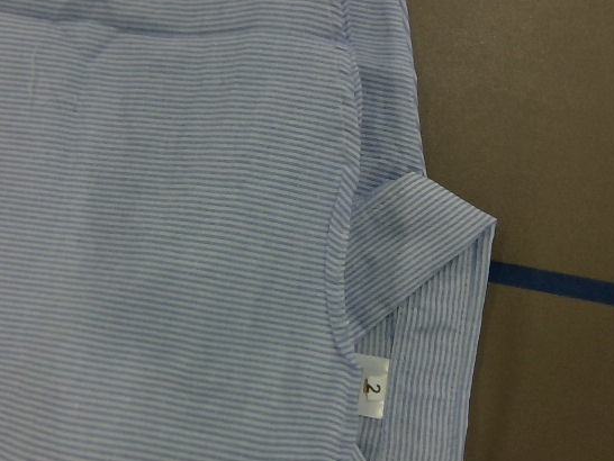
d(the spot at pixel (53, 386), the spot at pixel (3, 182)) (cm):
9.1
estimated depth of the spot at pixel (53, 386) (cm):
21.2
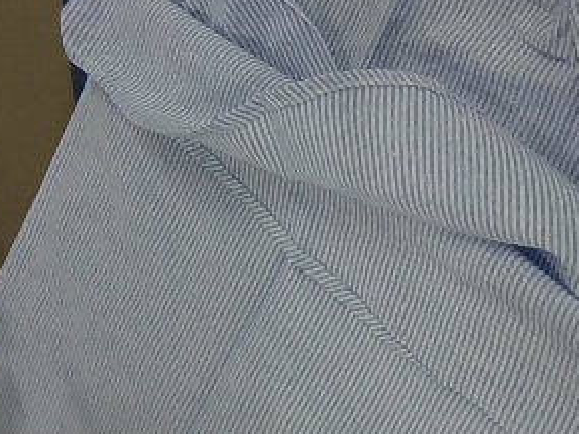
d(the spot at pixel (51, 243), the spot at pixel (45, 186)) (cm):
2.7
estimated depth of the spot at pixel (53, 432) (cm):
46.9
